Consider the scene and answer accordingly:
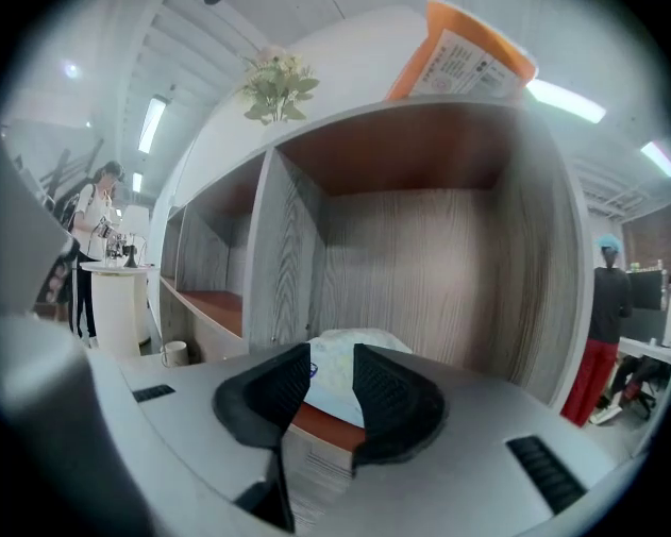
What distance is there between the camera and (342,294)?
240 millimetres

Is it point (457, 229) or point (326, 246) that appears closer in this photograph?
point (457, 229)

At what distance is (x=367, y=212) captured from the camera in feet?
0.760

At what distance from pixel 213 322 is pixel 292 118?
1.354 feet

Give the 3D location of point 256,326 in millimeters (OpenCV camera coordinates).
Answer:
(-80, 60, 149)

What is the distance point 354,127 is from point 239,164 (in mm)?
158

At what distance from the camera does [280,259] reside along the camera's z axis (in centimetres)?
17.4

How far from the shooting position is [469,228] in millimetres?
170

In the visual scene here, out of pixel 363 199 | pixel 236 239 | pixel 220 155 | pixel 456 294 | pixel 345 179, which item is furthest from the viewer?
pixel 220 155

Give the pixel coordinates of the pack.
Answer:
(337, 384)

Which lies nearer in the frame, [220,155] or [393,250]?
[393,250]

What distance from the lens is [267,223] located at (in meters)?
0.153

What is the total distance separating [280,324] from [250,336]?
41 mm

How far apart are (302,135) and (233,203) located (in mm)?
249

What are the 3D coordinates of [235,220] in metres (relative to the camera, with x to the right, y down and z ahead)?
(-0.273, -0.130, 0.388)

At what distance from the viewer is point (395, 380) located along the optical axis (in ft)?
0.210

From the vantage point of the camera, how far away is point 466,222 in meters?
0.172

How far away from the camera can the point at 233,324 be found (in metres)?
0.178
